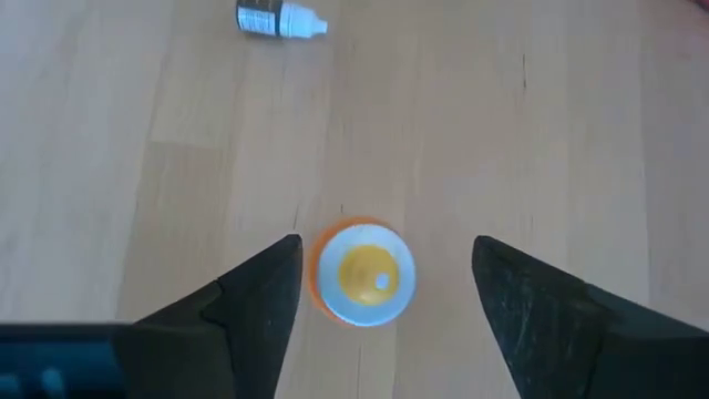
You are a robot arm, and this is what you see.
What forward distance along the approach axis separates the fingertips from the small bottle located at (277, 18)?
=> 0.113 metres.
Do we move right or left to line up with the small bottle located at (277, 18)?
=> That's left.
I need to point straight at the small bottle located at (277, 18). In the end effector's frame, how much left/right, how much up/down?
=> Move 0.051 metres left and 0.079 metres up.
